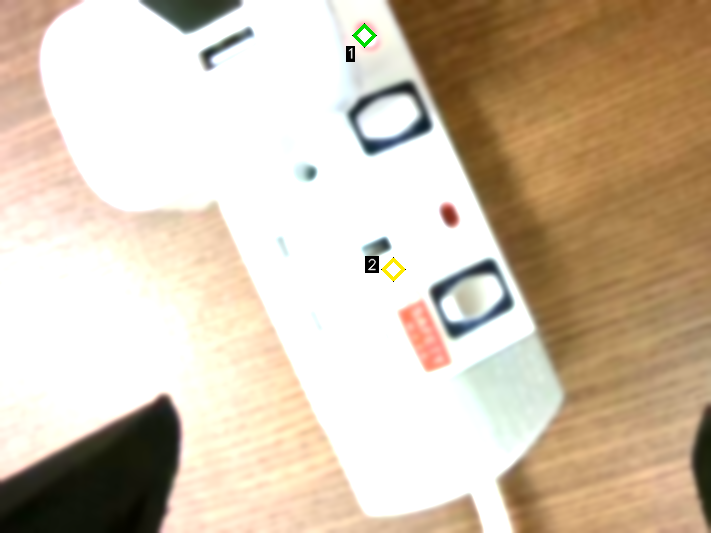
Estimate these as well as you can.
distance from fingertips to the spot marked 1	106 millimetres
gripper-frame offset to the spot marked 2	Left by 12 millimetres / up by 1 millimetre / forward by 58 millimetres
